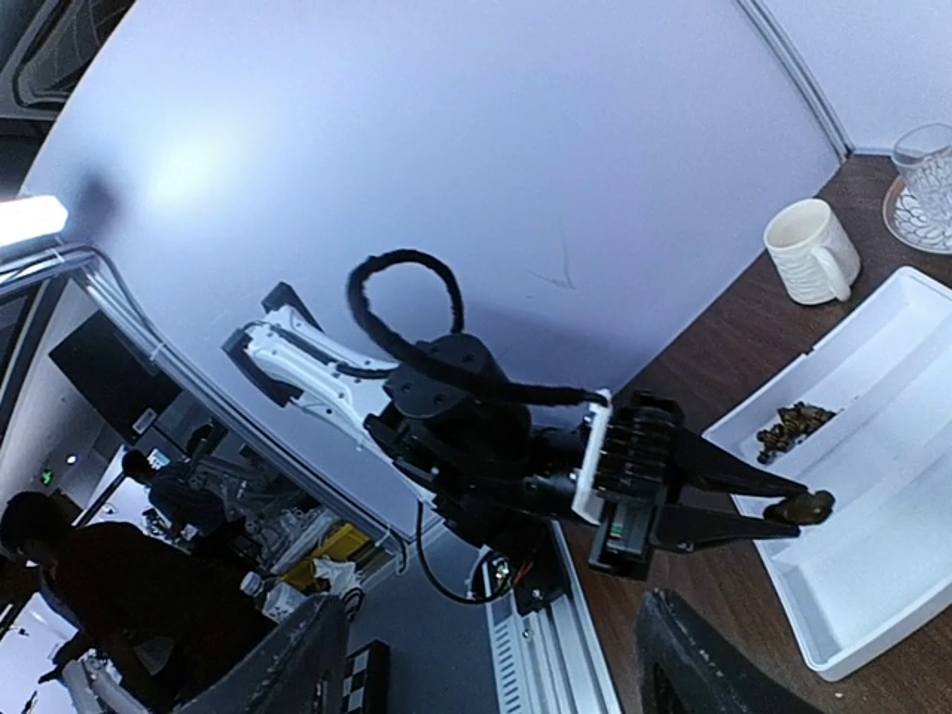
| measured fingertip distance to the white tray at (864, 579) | 13.4 inches |
